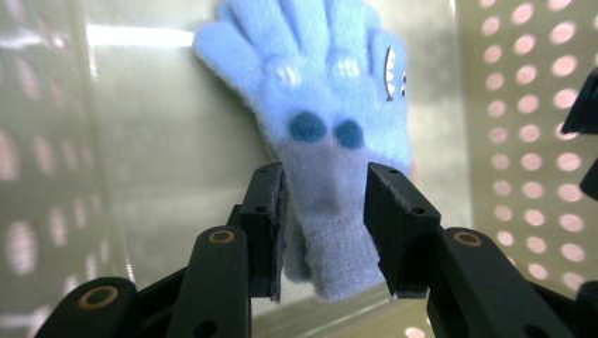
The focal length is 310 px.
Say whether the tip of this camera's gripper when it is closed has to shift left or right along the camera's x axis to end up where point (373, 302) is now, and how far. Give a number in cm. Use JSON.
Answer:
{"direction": "right", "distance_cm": 3.0}

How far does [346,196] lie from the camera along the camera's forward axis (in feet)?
0.345

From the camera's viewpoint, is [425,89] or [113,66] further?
[425,89]

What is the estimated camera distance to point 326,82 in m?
0.112

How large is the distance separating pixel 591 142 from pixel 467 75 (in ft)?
0.233

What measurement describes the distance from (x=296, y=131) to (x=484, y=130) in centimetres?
13.6

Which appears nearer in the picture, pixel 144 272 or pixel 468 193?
pixel 144 272

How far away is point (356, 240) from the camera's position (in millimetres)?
104

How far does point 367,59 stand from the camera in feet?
0.417

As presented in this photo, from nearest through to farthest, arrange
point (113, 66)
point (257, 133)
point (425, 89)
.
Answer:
point (113, 66), point (257, 133), point (425, 89)

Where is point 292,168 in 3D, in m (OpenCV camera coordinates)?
(-0.002, 0.000, 0.099)

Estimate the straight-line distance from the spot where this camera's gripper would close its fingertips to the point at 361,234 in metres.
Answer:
0.021

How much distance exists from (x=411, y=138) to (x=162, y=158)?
5.16 inches

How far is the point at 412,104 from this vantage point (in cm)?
17.5

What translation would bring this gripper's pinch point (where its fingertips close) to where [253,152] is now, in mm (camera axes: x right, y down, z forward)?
(-31, -15, 26)

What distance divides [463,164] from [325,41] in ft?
0.420

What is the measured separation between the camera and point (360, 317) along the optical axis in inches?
6.40

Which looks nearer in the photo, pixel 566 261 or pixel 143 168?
pixel 143 168

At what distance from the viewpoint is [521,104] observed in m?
0.161

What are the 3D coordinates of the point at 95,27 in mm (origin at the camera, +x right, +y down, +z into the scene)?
(-75, -52, 112)

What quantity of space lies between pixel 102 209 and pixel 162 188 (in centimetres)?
2.2

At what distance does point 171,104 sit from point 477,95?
0.168 m

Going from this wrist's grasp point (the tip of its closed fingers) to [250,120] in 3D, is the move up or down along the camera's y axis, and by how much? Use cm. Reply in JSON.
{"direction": "up", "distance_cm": 3.0}

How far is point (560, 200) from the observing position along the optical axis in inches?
5.99

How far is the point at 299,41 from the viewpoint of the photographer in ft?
0.366

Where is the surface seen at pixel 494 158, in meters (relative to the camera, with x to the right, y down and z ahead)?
(0.113, -0.006, 0.177)

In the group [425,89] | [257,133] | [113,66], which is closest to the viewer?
[113,66]
